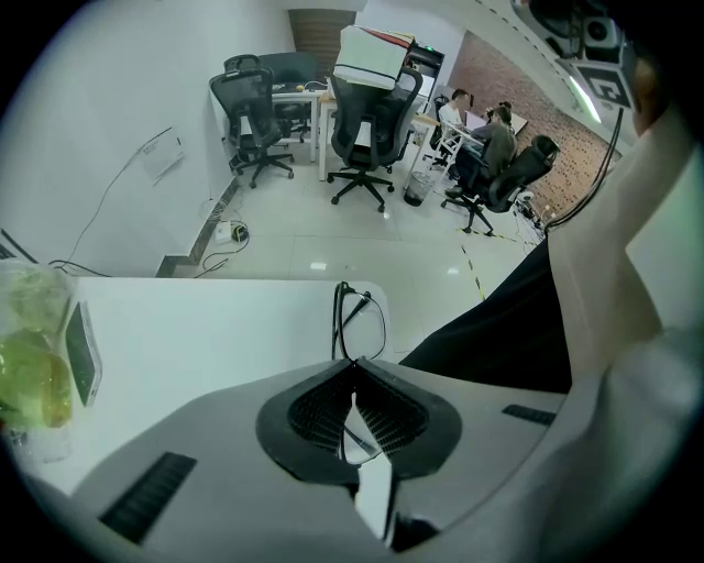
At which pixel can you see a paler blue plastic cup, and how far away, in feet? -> There isn't a paler blue plastic cup in this view.
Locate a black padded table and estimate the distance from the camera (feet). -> I don't see the black padded table anywhere in the frame.
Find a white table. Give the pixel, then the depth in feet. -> (x=220, y=330), 0.4 feet
